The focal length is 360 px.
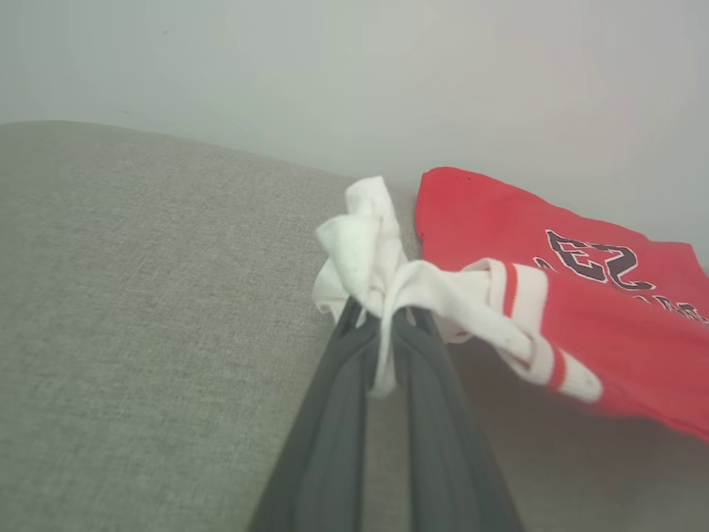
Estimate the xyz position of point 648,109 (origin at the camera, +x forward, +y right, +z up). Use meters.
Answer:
(0.411, 0.377, 0.202)

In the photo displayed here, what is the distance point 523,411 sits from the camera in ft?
0.583

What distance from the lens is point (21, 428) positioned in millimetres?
142

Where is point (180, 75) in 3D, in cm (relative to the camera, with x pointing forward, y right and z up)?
(46.1, -21.6, 23.6)

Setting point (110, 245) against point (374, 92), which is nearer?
point (110, 245)

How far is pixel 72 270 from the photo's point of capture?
0.201 meters

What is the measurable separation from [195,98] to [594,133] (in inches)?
20.64

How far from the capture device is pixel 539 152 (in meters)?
0.464

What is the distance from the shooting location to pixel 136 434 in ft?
0.481

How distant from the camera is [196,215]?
0.827ft

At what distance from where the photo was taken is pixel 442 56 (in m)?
0.408

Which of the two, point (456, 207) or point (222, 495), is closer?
point (222, 495)

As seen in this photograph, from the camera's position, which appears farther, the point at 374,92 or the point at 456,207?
the point at 374,92

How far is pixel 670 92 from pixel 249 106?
539 millimetres

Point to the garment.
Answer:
(629, 348)

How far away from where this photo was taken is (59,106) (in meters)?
0.505

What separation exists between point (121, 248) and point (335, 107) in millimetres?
329

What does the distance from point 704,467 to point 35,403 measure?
31.7 centimetres
